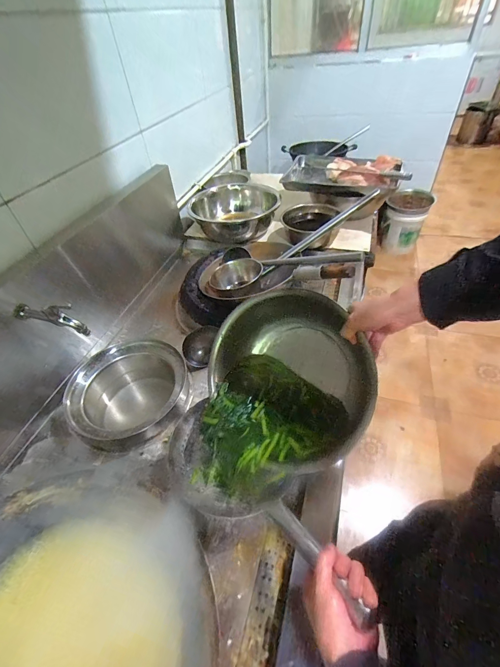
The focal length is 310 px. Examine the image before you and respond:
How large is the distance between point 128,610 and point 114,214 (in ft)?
4.08

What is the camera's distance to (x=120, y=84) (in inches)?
40.89

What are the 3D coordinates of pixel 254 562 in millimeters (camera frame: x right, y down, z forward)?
(8, 419, 569)

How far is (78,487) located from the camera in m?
0.53

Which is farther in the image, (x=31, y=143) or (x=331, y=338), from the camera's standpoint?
(x=31, y=143)

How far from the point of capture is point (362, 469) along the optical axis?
1.40 metres

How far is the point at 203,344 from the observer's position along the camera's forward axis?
895 mm

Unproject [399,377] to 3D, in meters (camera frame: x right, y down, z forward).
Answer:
(0.778, 0.230, 1.617)

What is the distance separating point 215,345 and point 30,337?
0.53 metres

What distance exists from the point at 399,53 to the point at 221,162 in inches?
51.90

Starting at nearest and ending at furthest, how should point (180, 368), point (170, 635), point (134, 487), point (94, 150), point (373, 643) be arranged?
point (373, 643) < point (170, 635) < point (134, 487) < point (180, 368) < point (94, 150)

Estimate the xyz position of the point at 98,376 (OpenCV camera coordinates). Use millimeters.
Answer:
(-413, 116, 844)

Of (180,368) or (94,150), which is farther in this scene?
(94,150)

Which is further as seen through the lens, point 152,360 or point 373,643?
point 152,360

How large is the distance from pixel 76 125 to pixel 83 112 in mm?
49

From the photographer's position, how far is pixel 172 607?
436 mm

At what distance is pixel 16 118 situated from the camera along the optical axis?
0.97 meters

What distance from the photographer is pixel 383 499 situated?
1332 mm

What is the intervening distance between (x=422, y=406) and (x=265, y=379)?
1.21m

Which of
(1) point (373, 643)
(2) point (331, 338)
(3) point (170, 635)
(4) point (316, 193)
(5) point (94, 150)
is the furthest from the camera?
(4) point (316, 193)

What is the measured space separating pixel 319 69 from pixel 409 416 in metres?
2.21

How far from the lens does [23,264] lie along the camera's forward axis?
31.66 inches

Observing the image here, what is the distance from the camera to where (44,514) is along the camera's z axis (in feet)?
1.69
